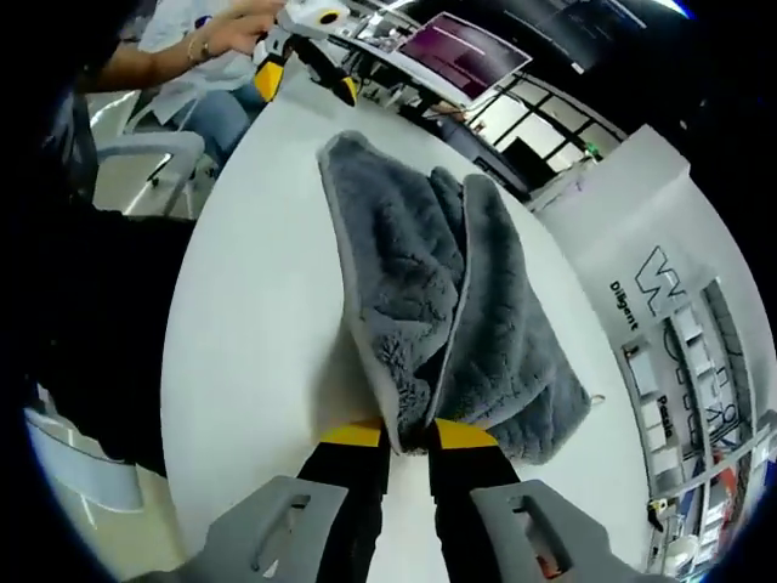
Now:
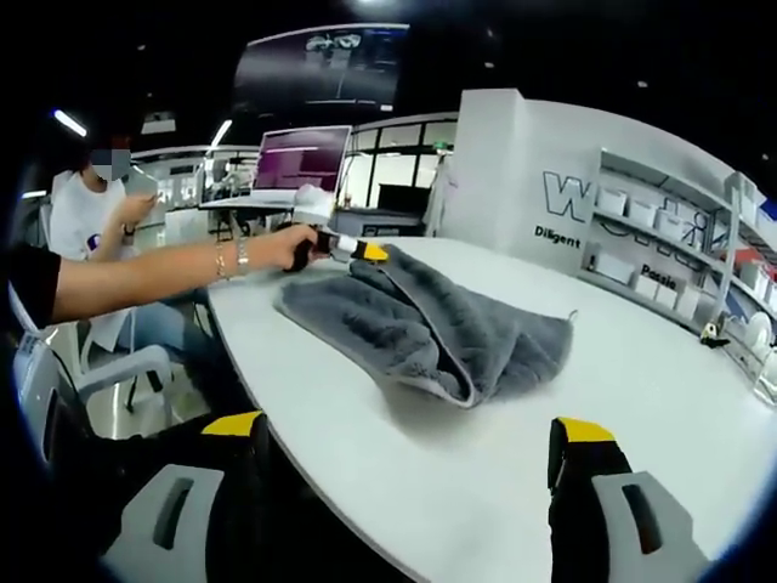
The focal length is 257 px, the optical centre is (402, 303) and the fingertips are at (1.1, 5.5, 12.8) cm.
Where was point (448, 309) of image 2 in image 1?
[496, 290]
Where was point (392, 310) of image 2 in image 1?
[438, 241]
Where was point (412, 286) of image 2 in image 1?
[478, 234]
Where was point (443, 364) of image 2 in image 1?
[429, 369]
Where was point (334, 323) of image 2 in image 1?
[361, 208]
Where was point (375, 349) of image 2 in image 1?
[379, 270]
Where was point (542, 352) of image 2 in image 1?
[549, 425]
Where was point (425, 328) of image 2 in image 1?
[454, 294]
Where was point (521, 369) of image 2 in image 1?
[514, 434]
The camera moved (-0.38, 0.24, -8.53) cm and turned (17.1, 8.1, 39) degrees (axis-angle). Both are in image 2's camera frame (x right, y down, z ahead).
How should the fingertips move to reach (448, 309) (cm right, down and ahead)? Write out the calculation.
Match in image 1: (496, 290)
Lens distortion: too large to triangulate
Estimated depth ≈ 29.2 cm
Right of the camera = (x − centre x) × depth / focal length = (448 − 402) × 29.2 / 257 = 5.2 cm
Down from the camera = (y − centre y) × depth / focal length = (309 − 303) × 29.2 / 257 = 0.7 cm
Offset = (right, down, depth) − fingertips = (5.2, 0.7, 29.2) − (1.1, 5.5, 12.8) = (4.1, -4.8, 16.4) cm
Between the fingers? no
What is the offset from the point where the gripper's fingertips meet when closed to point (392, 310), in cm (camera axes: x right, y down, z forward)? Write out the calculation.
Match in image 1: (438, 241)
Lens distortion: small
Without the rotation = (438, 241) rotated by (-17.1, -8.1, -39) degrees = (383, 317)
Parallax in x = 383 − 392 = -9 px, too small to triangulate
Estimated depth ≈ 30.6 cm
Right of the camera = (x − centre x) × depth / focal length = (392 − 402) × 30.6 / 257 = -1.2 cm
Down from the camera = (y − centre y) × depth / focal length = (310 − 303) × 30.6 / 257 = 0.8 cm
Offset = (right, down, depth) − fingertips = (-1.2, 0.8, 30.6) − (1.1, 5.5, 12.8) = (-2.3, -4.7, 17.8) cm
Between the fingers? no
